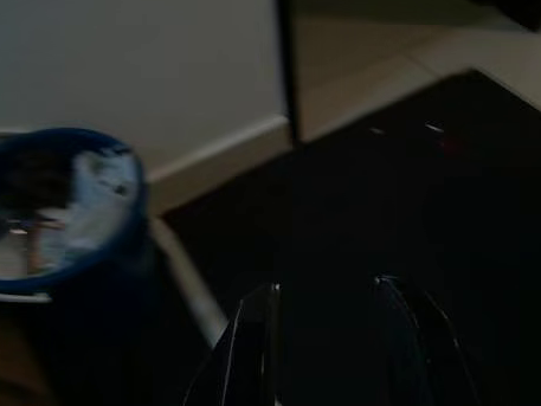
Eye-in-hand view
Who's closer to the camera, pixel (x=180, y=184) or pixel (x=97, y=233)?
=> Pixel (x=97, y=233) sits closer.
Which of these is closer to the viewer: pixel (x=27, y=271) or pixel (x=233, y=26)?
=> Pixel (x=27, y=271) sits closer.
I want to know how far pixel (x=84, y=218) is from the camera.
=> 713 mm.
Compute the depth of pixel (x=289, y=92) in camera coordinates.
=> I'd say 1048 mm.
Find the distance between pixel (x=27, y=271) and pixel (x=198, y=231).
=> I get 358 mm.
